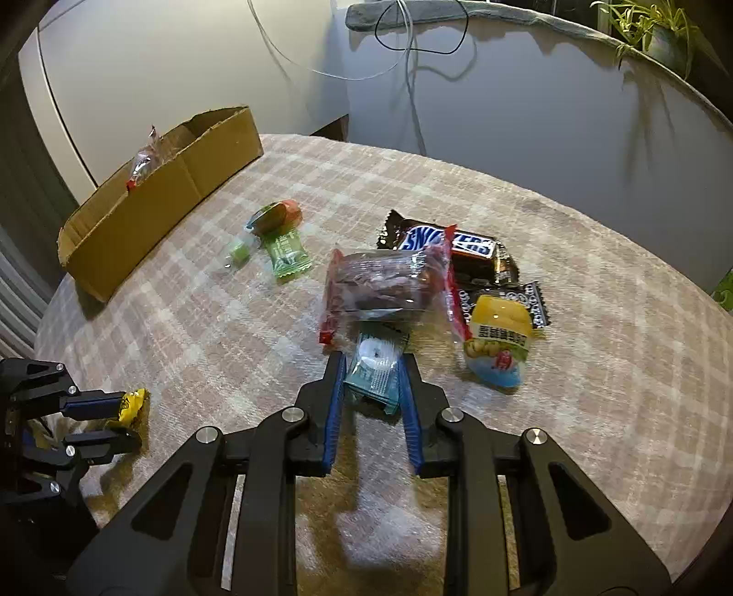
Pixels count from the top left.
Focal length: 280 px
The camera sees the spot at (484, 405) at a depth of 116 mm.
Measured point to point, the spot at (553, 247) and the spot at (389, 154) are 173 mm apart.
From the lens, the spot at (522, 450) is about 62 mm away.
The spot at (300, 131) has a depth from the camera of 582 mm.
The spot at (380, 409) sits 121 mm from the camera.
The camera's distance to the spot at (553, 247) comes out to 164 mm.
